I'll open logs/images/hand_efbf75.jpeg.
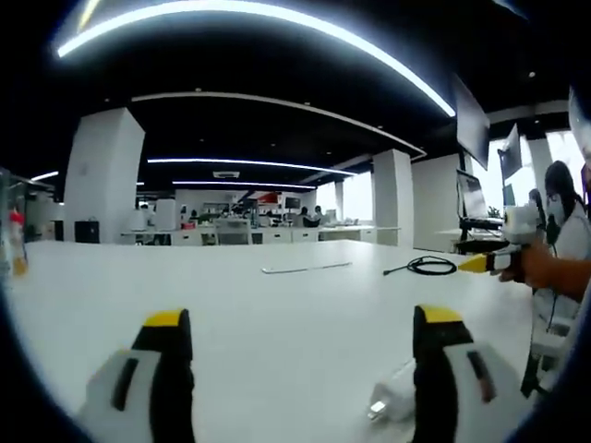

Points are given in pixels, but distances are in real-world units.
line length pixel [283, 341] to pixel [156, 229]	2540 millimetres.
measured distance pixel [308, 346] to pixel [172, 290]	315 millimetres.
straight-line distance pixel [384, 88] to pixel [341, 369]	3163 millimetres.
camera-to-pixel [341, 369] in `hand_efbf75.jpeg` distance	150 millimetres.
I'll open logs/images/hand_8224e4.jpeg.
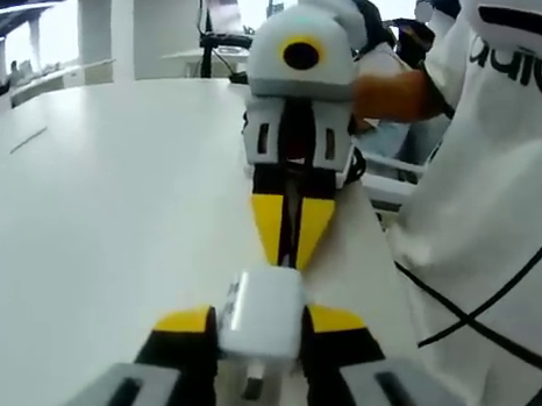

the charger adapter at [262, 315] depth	93 millimetres.
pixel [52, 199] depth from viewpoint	178 millimetres.
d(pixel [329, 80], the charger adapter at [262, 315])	146 millimetres.
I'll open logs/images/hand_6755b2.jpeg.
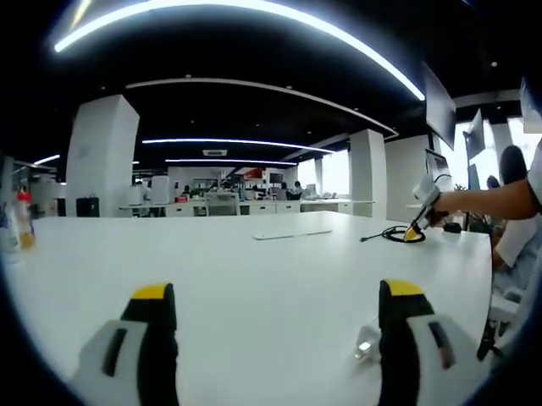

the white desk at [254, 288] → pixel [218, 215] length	2078 millimetres.
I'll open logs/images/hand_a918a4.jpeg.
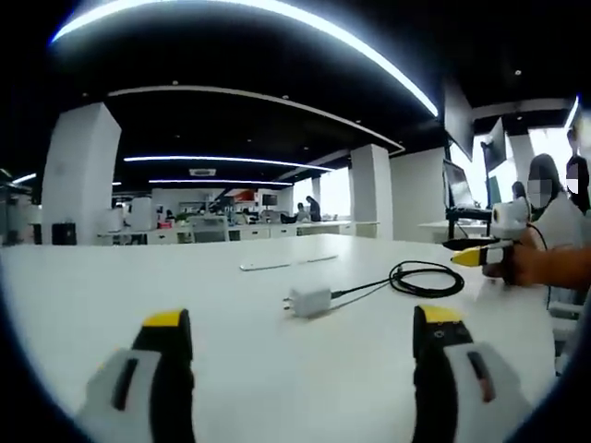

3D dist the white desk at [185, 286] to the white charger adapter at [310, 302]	252 millimetres.
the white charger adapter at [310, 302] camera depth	235 millimetres.
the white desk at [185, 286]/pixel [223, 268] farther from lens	Pixel [223, 268].
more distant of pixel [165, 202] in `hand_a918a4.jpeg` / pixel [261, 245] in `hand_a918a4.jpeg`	Pixel [165, 202] in `hand_a918a4.jpeg`.
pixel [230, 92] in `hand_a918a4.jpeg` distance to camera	2200 millimetres.
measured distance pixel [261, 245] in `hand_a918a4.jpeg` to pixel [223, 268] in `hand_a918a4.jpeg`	419 millimetres.
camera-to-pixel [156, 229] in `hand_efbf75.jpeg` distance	1998 millimetres.
